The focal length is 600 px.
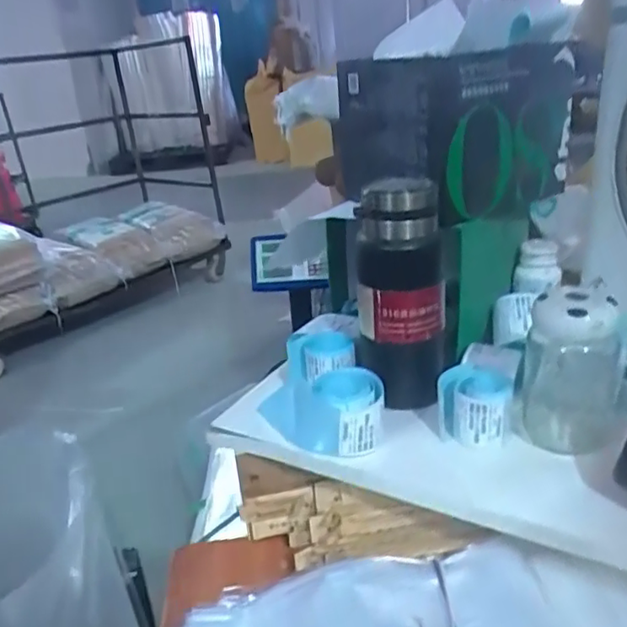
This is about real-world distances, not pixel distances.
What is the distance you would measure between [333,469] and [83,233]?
7.071 feet

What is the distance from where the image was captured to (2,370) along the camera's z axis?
79.64 inches

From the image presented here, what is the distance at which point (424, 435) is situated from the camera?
0.549 m

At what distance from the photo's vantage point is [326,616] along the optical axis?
1.539 ft

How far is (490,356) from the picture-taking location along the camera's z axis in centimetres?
59.9

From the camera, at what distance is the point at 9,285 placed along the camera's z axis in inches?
75.49

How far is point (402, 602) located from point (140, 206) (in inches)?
93.76

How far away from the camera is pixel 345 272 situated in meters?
0.688

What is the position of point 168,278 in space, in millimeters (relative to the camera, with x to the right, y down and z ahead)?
(-574, -139, 2401)

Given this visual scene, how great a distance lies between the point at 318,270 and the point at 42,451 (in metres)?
0.958

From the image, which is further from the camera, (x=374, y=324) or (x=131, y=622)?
(x=131, y=622)

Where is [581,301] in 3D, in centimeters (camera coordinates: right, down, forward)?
(20.4, -0.9, 46.1)

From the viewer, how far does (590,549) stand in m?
0.431

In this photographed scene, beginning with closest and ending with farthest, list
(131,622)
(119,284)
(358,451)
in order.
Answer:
(358,451)
(131,622)
(119,284)

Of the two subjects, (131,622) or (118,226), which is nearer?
(131,622)

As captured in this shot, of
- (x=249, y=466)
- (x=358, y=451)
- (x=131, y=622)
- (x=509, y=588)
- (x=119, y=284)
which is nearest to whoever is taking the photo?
(x=509, y=588)

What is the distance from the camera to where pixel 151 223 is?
2.486 meters

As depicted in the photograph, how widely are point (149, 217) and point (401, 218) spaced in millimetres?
2174

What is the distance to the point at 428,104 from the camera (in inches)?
20.89

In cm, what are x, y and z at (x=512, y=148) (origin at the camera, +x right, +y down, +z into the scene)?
(19.1, -15.8, 57.8)

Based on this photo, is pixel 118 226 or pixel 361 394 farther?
pixel 118 226

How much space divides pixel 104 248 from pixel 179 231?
0.304 m

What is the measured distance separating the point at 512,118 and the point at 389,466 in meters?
0.340
